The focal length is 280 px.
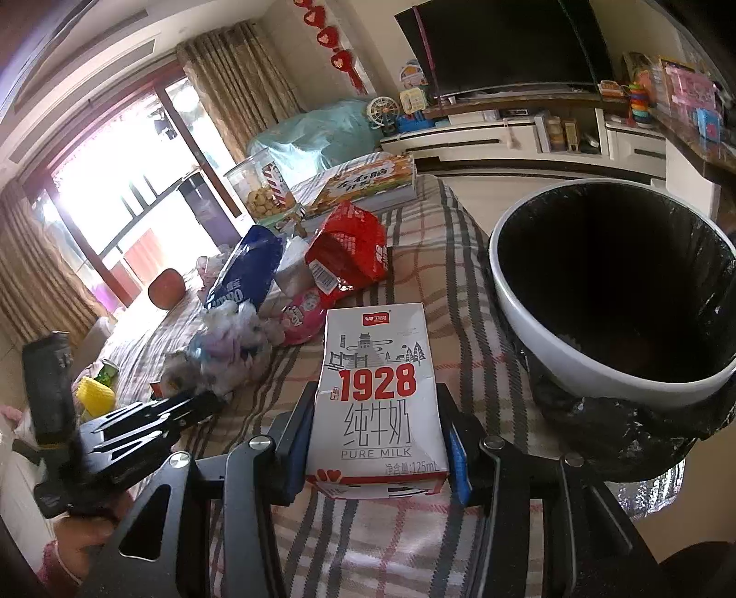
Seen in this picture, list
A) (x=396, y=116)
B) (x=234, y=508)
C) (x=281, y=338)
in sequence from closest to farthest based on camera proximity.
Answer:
(x=234, y=508)
(x=281, y=338)
(x=396, y=116)

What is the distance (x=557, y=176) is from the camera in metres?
1.14

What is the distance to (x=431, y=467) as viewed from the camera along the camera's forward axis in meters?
0.08

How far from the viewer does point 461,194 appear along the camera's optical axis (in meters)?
1.37

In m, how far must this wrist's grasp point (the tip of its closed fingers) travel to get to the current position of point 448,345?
0.05

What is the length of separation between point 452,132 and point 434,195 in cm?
148.8

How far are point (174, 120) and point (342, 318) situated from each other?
277.2cm

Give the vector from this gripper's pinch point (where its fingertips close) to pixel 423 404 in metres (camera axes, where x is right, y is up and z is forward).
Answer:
(0.017, 0.006, -0.034)

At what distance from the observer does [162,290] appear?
470mm

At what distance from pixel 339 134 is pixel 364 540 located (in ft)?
6.91

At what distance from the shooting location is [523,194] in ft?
3.81

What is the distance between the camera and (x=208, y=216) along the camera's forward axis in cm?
50.9

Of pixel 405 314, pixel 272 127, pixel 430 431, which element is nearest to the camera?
pixel 430 431

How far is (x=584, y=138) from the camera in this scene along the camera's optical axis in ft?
3.19

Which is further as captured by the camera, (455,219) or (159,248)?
(159,248)

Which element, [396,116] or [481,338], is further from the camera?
[396,116]

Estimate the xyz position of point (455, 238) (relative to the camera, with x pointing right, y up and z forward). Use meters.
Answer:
(0.066, 0.063, 0.216)

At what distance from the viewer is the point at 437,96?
1.35m

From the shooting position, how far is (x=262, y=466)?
0.07 m

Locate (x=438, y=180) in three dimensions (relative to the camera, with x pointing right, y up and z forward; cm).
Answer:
(8.8, 18.4, 34.5)

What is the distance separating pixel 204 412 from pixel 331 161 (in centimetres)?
183.1

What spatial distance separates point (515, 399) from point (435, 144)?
1834 mm

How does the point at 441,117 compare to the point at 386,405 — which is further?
the point at 441,117

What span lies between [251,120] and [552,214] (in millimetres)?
2692

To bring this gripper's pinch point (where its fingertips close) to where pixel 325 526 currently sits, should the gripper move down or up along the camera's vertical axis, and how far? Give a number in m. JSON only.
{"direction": "down", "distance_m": 0.067}

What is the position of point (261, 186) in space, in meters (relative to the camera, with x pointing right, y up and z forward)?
(-0.204, 0.235, 0.447)

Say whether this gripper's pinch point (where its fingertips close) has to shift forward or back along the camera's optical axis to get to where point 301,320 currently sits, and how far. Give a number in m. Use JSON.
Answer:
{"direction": "forward", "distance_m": 0.089}
